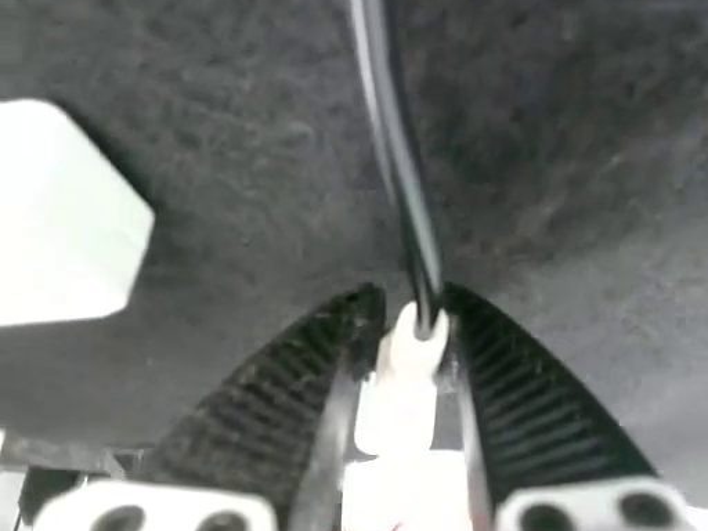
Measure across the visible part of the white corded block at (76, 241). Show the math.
Real span ≈ 3.0 cm
Endpoints: (76, 126), (76, 318)
Span in the image = 318 - 126 = 192 px
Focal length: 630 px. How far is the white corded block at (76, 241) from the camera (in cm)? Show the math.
Depth = focal length · real span / span in the image = 630 · 3.0 / 192 = 9.8 cm
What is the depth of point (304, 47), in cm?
8.2
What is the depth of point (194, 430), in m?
0.09
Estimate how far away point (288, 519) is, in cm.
7.7
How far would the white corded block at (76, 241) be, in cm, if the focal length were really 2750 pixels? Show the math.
Depth = focal length · real span / span in the image = 2750 · 3.0 / 192 = 43.0 cm
